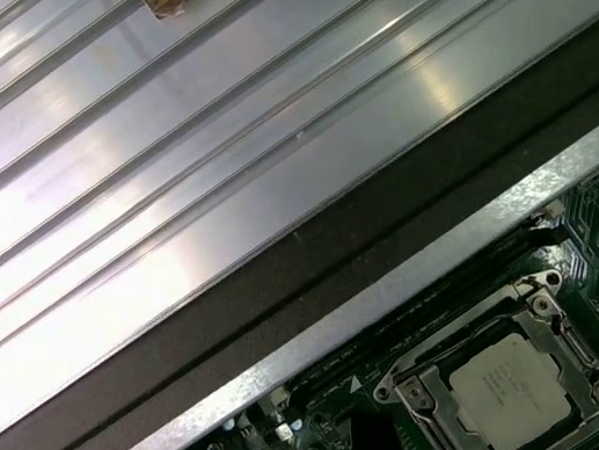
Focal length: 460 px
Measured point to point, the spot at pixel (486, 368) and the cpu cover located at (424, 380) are 27mm apart.
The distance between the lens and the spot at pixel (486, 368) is 202mm.
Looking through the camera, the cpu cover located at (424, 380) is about 206mm away.
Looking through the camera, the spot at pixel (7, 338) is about 256mm away.
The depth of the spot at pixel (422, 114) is 242mm.
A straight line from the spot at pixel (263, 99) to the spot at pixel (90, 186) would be 106mm long.
